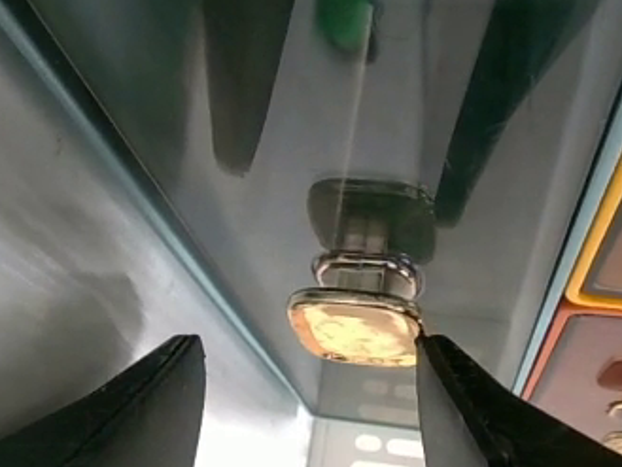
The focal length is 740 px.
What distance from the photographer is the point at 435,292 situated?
0.155 m

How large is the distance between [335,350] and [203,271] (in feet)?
0.118

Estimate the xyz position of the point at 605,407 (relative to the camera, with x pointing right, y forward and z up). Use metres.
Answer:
(0.087, 0.213, -0.051)

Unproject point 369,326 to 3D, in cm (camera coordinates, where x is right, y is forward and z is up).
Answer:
(1.2, 14.7, -1.9)

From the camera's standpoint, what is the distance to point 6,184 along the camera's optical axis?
0.106 metres

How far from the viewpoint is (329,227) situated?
0.136 m

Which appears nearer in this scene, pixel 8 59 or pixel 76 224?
pixel 8 59

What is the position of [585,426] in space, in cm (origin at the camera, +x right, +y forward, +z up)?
(8.9, 23.6, -6.3)

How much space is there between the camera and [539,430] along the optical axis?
3.55 inches

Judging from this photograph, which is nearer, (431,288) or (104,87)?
(104,87)

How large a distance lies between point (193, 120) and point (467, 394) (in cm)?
5.6

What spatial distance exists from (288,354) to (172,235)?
8.5 centimetres

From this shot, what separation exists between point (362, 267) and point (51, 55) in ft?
0.225

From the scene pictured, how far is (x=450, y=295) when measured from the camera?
0.509 feet

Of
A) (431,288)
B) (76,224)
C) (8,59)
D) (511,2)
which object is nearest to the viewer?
(511,2)

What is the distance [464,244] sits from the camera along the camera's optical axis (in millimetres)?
132

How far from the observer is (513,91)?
9.1cm

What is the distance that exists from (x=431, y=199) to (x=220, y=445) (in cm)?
12.2

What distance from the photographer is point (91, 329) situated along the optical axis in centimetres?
13.3

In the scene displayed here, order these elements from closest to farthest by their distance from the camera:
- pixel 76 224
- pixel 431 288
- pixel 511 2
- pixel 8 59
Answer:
pixel 511 2
pixel 8 59
pixel 76 224
pixel 431 288

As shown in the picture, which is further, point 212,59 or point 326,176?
point 326,176

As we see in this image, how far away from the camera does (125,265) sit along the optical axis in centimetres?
14.4

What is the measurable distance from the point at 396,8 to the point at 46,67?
5.1 cm
